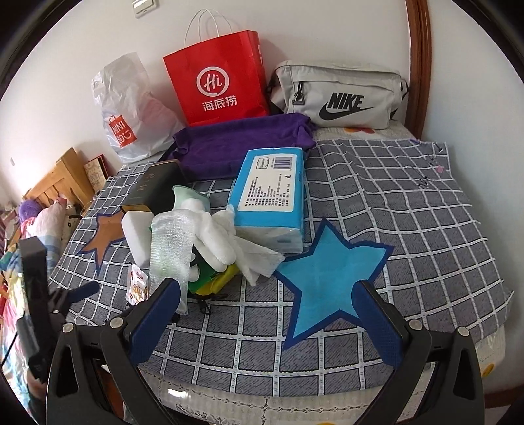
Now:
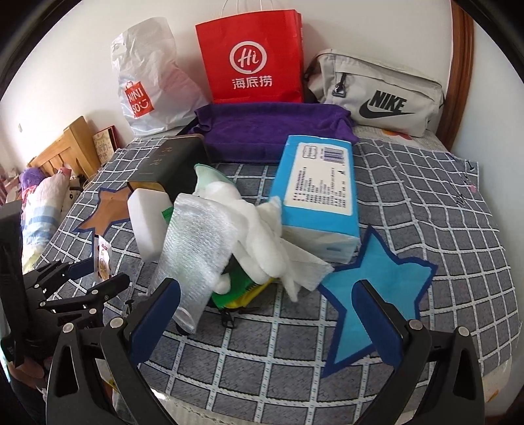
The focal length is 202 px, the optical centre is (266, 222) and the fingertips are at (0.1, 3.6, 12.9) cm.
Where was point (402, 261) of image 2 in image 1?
[354, 245]
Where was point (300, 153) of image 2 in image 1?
[254, 165]
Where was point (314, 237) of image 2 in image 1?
[264, 233]
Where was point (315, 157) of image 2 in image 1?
[267, 166]
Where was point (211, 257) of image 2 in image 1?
[182, 255]
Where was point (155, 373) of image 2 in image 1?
[151, 357]
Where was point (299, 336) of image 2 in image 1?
[263, 316]
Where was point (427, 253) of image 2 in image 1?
[380, 235]
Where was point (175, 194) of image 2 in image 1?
[158, 212]
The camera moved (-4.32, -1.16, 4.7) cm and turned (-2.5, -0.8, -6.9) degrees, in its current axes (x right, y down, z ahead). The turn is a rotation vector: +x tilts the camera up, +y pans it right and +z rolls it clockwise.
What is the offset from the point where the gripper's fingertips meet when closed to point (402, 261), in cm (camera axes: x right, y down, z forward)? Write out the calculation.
In image 1: (354, 245)
Lens distortion: too large to triangulate
Depth ≈ 18.4 cm
Right of the camera ≈ 15.2 cm
Down from the camera ≈ 4.3 cm
Offset = (right, down, depth) - fingertips = (15.2, 4.3, 18.4) - (0.1, 3.6, 12.9) = (15.1, 0.7, 5.5) cm
If I closed now, would that point be between the fingertips? no
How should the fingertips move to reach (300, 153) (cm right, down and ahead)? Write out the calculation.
In image 1: (254, 165)
Lens distortion: small
Corrected for the turn = (254, 165) rotated by (2.5, 0.8, 6.9) degrees = (264, 155)
Shift in x = 264 - 300 = -36 px
Pixels from centre = 264 - 266 = -2 px
Depth = (focal length * move right - pixels from centre * move ahead) / shift = (202 * (-4.32) - (-2) * 4.7) / (-36) = (-872.64 - (-9.4)) / (-36) = -863.24 / (-36) = 24.0 cm
Right of the camera ≈ 4.3 cm
Down from the camera ≈ -8.7 cm
Offset = (right, down, depth) - fingertips = (4.3, -8.7, 24.0) - (0.1, 3.6, 12.9) = (4.2, -12.3, 11.1) cm
If I closed now, would that point be between the fingertips? no
